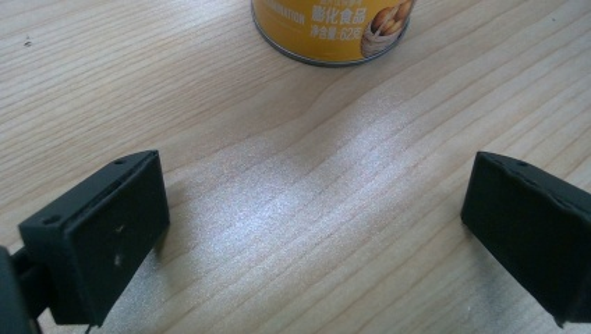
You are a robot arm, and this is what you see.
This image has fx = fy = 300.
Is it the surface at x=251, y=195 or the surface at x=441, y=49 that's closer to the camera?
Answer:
surface at x=251, y=195
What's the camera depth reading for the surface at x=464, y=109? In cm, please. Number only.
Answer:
11.4
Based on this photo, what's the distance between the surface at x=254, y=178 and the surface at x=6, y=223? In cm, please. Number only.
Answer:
7.9
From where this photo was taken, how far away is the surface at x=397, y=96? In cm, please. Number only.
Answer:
11.6
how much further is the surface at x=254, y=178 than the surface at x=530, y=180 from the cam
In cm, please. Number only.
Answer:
4.0
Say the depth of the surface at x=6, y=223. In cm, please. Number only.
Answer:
9.5
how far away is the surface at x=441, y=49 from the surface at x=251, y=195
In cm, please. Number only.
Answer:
9.9
